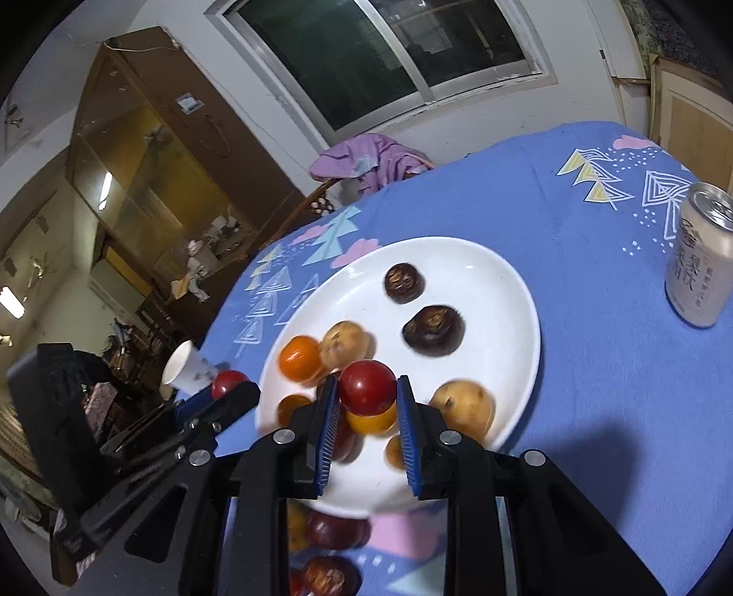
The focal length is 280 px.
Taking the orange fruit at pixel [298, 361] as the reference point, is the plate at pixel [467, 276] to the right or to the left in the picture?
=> right
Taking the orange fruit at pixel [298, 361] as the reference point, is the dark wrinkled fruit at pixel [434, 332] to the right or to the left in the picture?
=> right
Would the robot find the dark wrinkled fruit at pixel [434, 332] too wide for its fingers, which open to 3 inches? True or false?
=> false
